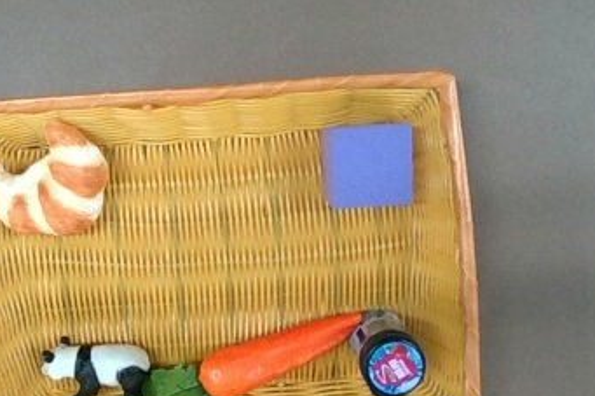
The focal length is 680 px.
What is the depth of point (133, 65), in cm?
56.1
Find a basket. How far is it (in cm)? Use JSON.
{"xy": [217, 246], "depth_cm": 57.4}
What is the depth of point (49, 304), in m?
0.579
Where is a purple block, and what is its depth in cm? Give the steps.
Position in the image: (369, 159)
Edges: (323, 166), (412, 166)
Span in pixels = 412 - 323 = 89 px
Real span ≈ 6.6 cm
Distance = focal length · real span / span in pixels = 680 · 6.6 / 89 = 50.4 cm
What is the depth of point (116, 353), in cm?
56.1
